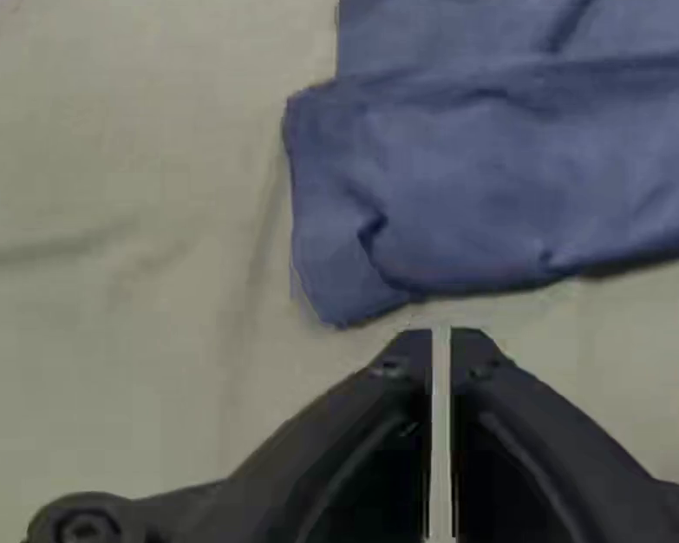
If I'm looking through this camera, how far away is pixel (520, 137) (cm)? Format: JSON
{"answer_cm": 24.6}
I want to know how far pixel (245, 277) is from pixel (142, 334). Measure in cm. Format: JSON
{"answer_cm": 6.2}
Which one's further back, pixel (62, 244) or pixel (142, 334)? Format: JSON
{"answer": "pixel (62, 244)"}
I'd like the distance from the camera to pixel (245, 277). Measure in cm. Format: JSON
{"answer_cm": 25.1}
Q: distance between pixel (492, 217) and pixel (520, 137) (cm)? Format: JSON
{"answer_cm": 5.5}
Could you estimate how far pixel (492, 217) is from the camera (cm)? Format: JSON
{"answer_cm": 22.8}
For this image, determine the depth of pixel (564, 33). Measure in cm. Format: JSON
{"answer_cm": 29.8}
